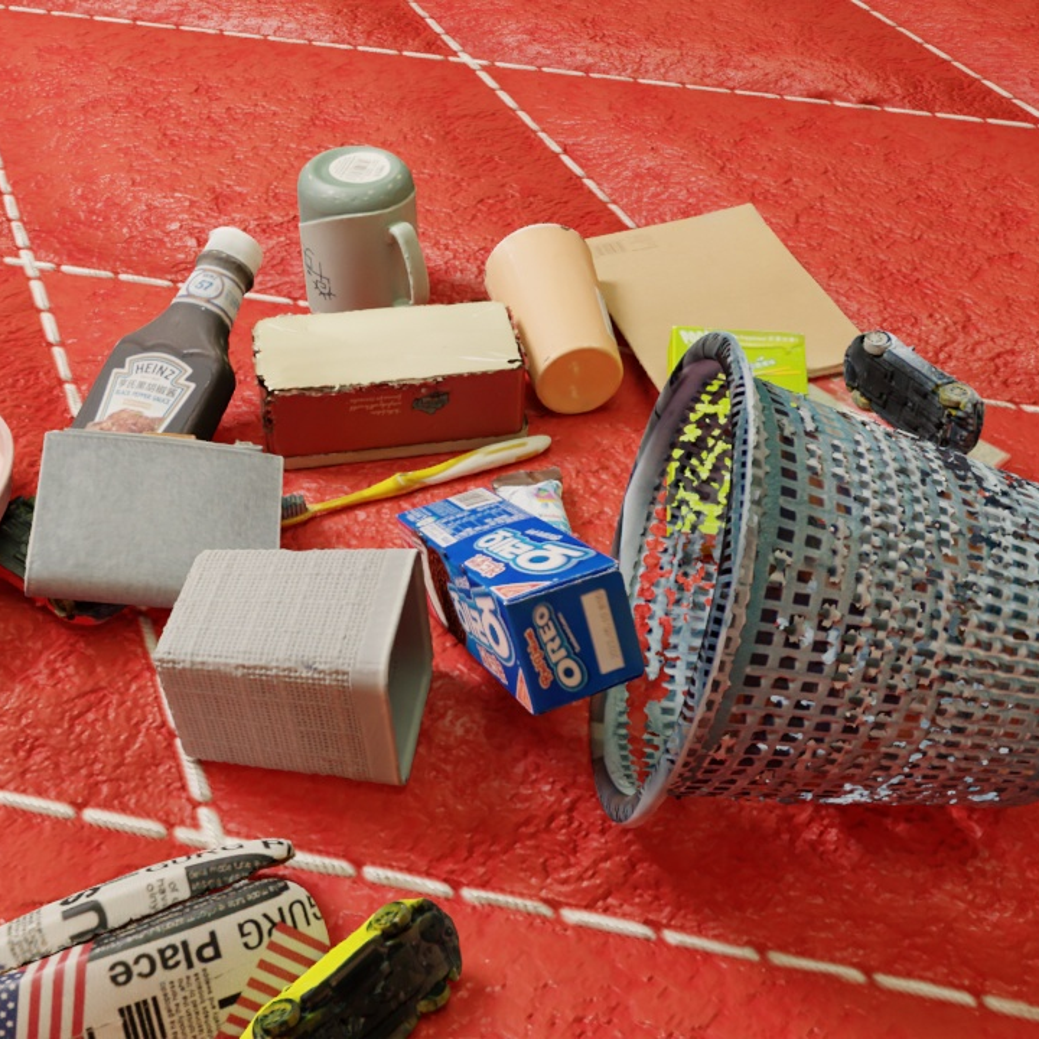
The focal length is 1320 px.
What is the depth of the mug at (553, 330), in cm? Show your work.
Edge pixels: (527, 225), (580, 413)
Physical size ≈ 13.1 cm
Apparent size = sqrt((580 - 527)^2 + (413 - 225)^2) = 195 px
Depth = focal length * physical size / apparent size = 1320 * 13.1 / 195 = 88.7 cm
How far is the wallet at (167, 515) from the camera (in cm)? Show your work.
Edge pixels: (32, 521), (280, 521)
Physical size ≈ 13.6 cm
Apparent size = 280 - 32 = 248 px
Depth = focal length * physical size / apparent size = 1320 * 13.6 / 248 = 72.4 cm
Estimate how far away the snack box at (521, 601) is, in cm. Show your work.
Edge pixels: (479, 487), (562, 706)
Physical size ≈ 11.4 cm
Apparent size = sqrt((562 - 479)^2 + (706 - 487)^2) = 234 px
Depth = focal length * physical size / apparent size = 1320 * 11.4 / 234 = 64.3 cm
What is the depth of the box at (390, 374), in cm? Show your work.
Edge pixels: (261, 398), (526, 370)
Physical size ≈ 16.9 cm
Apparent size = sqrt((526 - 261)^2 + (398 - 370)^2) = 266 px
Depth = focal length * physical size / apparent size = 1320 * 16.9 / 266 = 83.9 cm
